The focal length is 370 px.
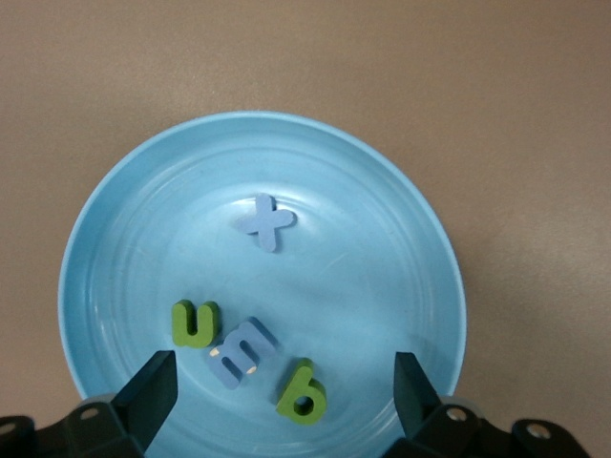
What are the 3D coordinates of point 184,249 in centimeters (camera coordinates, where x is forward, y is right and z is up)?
(19.9, -6.7, -0.9)

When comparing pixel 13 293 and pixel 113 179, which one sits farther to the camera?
pixel 13 293

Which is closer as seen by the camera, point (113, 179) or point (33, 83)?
point (113, 179)

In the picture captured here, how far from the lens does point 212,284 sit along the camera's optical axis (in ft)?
0.655

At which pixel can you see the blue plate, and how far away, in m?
(362, 285), 0.192 m

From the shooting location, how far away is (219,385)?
0.206 metres

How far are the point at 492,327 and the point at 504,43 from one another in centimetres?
14.3

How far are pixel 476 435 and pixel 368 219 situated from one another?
108 mm

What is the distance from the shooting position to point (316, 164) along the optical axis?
0.183m

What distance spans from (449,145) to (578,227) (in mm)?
76

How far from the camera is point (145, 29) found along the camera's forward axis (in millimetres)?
195

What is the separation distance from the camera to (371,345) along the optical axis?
0.637ft

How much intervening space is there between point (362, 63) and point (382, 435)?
0.620ft

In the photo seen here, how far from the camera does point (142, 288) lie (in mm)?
203

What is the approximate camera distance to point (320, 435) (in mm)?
198

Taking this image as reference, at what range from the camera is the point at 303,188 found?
7.43 inches

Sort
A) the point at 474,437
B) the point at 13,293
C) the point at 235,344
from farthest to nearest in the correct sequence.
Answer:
1. the point at 13,293
2. the point at 235,344
3. the point at 474,437

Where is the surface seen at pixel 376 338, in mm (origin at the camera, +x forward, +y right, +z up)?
(193, 36, -55)
